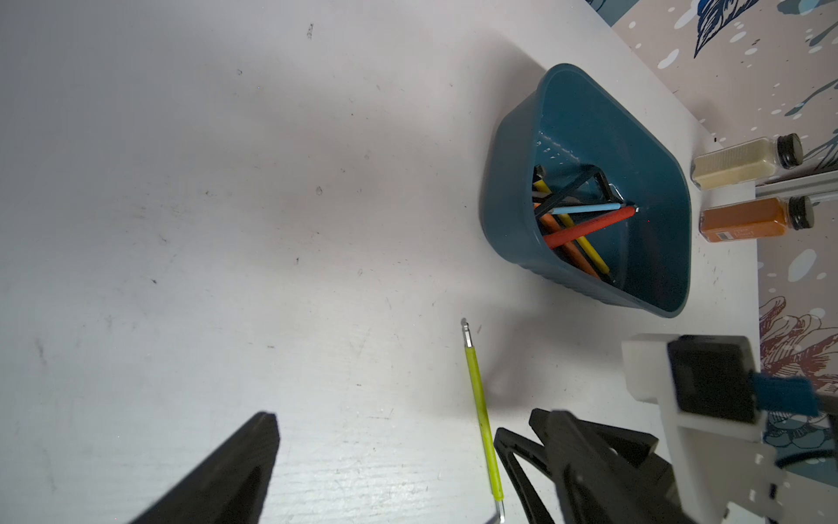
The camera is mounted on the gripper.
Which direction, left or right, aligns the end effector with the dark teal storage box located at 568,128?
right
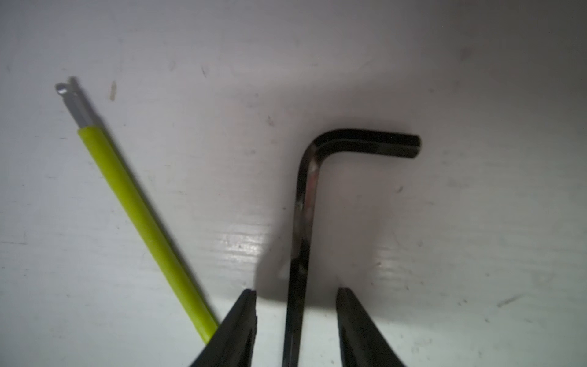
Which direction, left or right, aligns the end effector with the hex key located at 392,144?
right
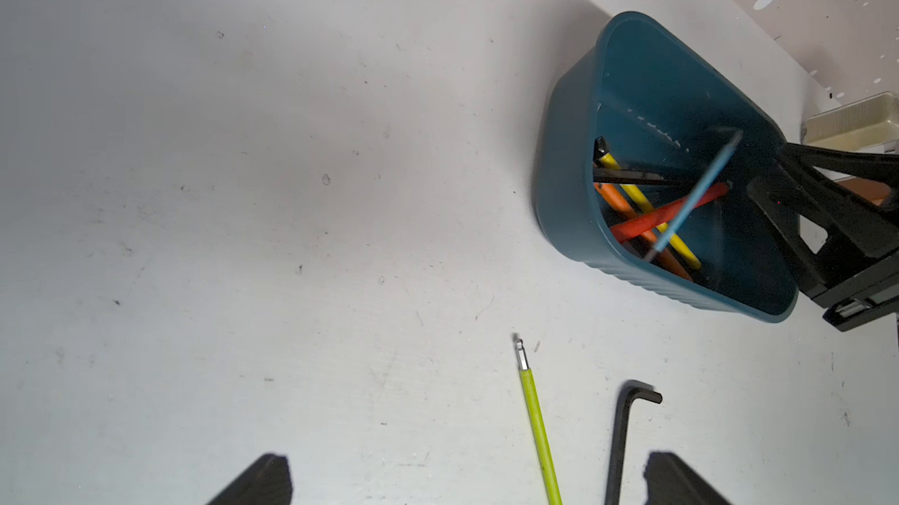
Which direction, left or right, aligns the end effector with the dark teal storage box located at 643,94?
right
